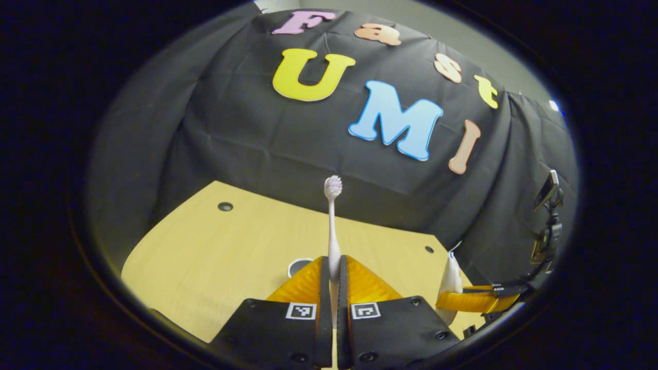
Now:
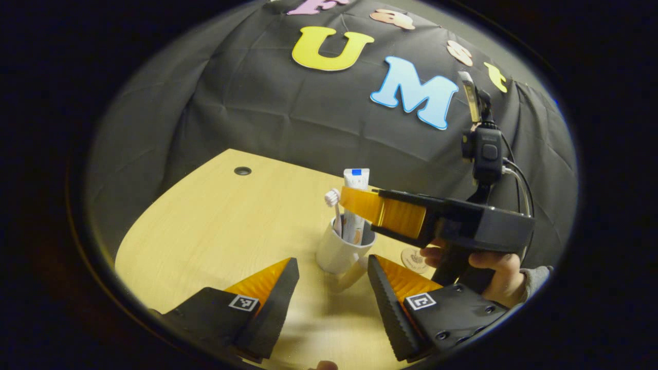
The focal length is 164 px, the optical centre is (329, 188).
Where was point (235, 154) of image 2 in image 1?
[219, 188]
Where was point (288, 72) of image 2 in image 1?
[268, 102]
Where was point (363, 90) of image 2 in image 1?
[341, 122]
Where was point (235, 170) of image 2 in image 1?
[219, 206]
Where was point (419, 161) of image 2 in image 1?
[398, 193]
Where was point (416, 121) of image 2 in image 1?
[396, 153]
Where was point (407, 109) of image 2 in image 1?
[386, 141]
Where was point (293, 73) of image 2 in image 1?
[273, 103]
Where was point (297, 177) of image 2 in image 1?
[273, 214]
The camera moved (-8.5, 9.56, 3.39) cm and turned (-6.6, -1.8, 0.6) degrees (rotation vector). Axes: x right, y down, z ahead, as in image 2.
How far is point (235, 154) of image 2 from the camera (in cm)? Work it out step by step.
Same point in image 1: (219, 188)
Lens distortion: too large to triangulate
Estimated depth ≈ 61.9 cm
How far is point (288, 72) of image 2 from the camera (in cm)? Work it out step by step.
Same point in image 1: (268, 102)
Lens distortion: too large to triangulate
Estimated depth ≈ 57.3 cm
